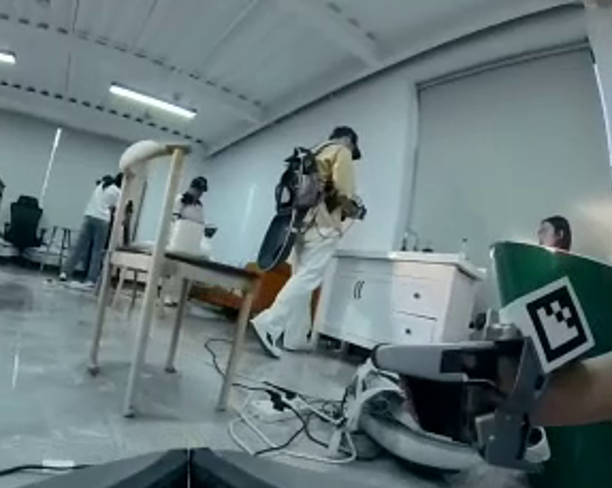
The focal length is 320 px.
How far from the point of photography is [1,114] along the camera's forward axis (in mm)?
3226

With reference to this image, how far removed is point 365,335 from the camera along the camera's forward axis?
225.0 centimetres

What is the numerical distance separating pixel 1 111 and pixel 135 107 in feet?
6.745

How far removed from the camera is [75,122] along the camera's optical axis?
155.33 inches

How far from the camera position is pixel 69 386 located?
25.74 inches

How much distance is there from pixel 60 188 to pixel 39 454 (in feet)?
15.730

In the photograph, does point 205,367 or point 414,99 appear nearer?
point 205,367

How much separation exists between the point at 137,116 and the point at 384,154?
371.2cm

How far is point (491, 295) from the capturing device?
239.3cm

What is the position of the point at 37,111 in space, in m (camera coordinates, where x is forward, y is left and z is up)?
(3.542, 3.686, 2.149)

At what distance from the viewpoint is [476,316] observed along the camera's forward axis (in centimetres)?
238.5

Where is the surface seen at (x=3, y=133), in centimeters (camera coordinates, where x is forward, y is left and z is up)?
(325.8, 412.5, 184.4)

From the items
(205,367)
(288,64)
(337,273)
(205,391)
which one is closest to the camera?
(205,391)

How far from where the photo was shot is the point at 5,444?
0.331 metres

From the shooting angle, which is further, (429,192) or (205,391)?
(429,192)

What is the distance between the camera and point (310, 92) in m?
3.912

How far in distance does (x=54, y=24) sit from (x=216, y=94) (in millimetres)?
2172

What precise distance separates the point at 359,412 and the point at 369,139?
2.929 meters

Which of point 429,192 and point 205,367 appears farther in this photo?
point 429,192

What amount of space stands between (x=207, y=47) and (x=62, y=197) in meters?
2.919

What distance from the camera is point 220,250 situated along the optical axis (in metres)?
4.799

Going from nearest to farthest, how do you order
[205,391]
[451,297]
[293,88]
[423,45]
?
[205,391], [451,297], [423,45], [293,88]

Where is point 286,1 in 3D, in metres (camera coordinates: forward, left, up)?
(2.443, 0.026, 1.976)
